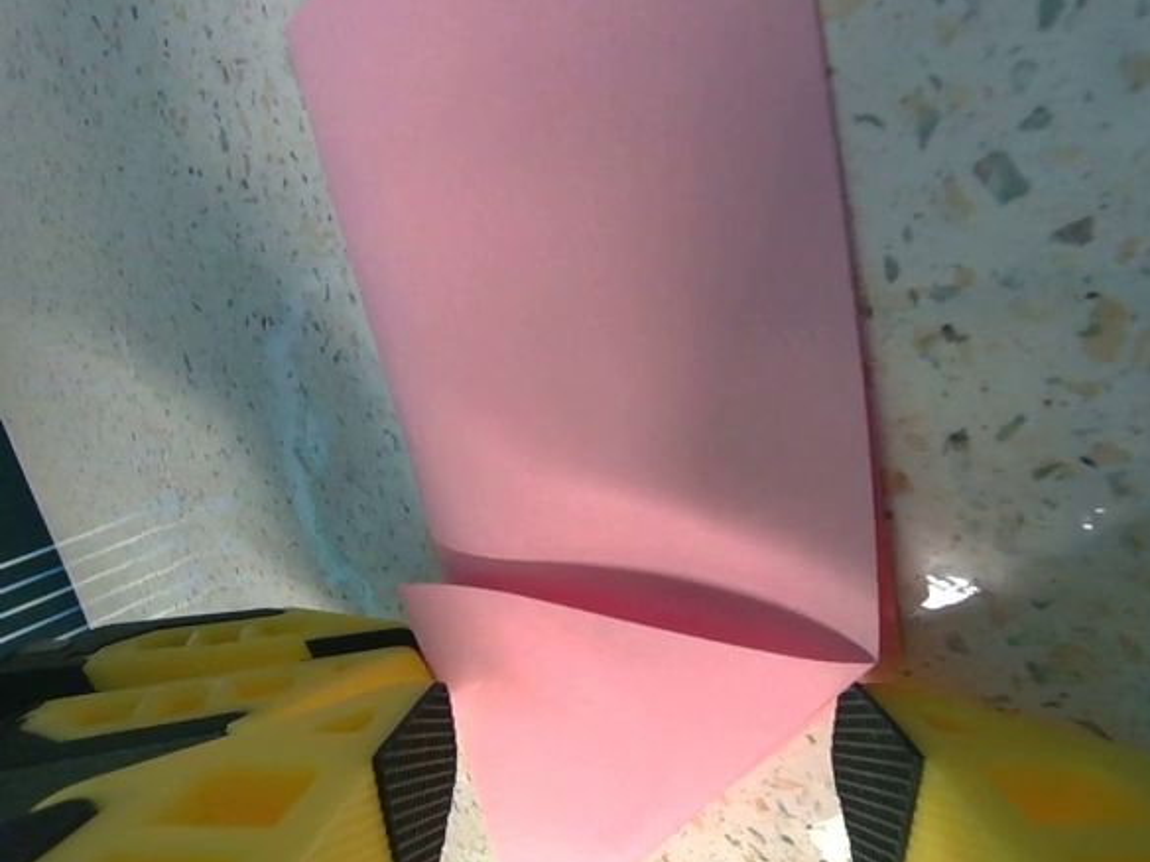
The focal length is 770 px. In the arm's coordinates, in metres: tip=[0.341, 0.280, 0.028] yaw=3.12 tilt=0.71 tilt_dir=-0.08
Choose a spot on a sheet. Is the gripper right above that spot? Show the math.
Sheet: at (609, 306)
Spot straight below the gripper: (735, 639)
Error right in the image ~ -0.022 m
Error up in the image ~ 0.044 m
Image right, in the arm's axes = (cos(yaw), sin(yaw)) = (cos(3.12), sin(3.12)) = (-1.000, 0.022)
Image up, in the arm's axes = (-sin(yaw), cos(yaw)) = (-0.022, -1.000)
Move = error right * image right + error up * image up = -0.022 * (-1.000, 0.022) + 0.044 * (-0.022, -1.000) = (0.021, -0.044) m
Goal = tip + move = (0.341, 0.280) + (0.021, -0.044) = (0.362, 0.236) m
Distance to move = sqrt(0.021**2 + (-0.044)**2) = 0.049 m
Lined up (within 0.02 m)? 0.049 >= 0.02, so no
